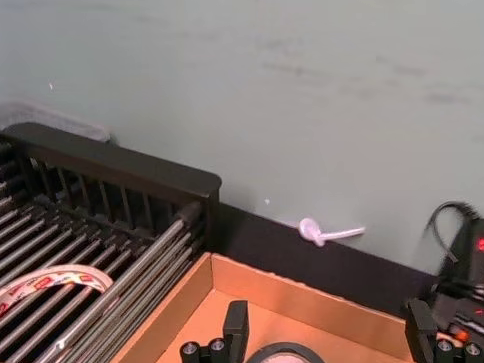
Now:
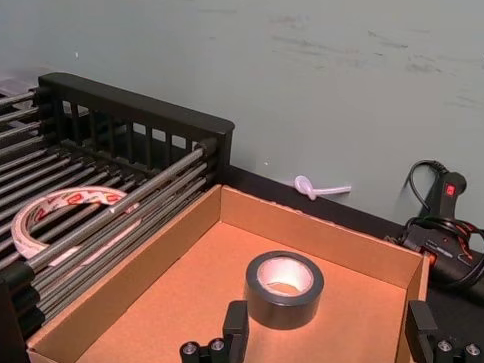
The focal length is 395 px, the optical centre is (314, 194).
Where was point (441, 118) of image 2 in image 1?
[469, 156]
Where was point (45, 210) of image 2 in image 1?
[8, 303]
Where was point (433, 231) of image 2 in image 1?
[463, 301]
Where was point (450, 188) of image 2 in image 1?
[483, 242]
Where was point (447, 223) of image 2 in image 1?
[480, 291]
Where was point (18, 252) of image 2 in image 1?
out of view
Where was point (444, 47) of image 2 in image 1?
[472, 74]
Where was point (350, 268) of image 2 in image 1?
[366, 345]
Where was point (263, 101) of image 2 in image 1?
[257, 136]
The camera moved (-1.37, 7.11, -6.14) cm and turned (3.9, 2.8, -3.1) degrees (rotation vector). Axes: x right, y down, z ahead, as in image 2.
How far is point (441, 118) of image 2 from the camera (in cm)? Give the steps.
Same point in image 1: (469, 156)
Lens distortion: small
Corrected for the turn = (469, 156) rotated by (-3.9, -2.8, 3.1) degrees = (448, 191)
Parallax in y = 191 - 118 = 73 px
Pixels from centre = 191 - 194 = -3 px
Depth = (focal length × move down - pixels from centre × move ahead) / parallax = (395 × 7.11 - (-3) × (-6.14)) / 73 = (2808.45 - 18.42) / 73 = 2790.03 / 73 = 38.2 cm
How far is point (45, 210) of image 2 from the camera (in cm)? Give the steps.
Same point in image 1: (8, 303)
Lens distortion: small
Corrected for the turn = (8, 303) rotated by (-3.9, -2.8, 3.1) degrees = (-38, 319)
Parallax in y = 319 - 210 = 109 px
Pixels from centre = 319 - 194 = 125 px
Depth = (focal length × move down - pixels from centre × move ahead) / parallax = (395 × 7.11 - 125 × (-6.14)) / 109 = (2808.45 - (-767.5)) / 109 = 3575.95 / 109 = 32.8 cm
